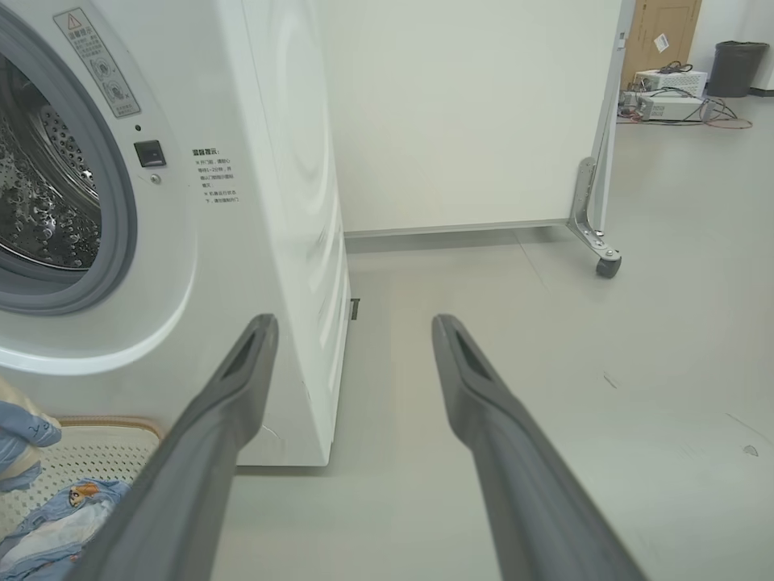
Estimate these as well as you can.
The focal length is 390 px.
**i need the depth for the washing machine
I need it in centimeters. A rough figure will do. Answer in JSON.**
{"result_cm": 33}

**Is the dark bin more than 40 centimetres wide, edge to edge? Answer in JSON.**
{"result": false}

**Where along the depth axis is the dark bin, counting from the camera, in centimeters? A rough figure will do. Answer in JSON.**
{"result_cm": 196}

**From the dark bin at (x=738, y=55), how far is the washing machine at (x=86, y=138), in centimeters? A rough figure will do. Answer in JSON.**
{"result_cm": 310}

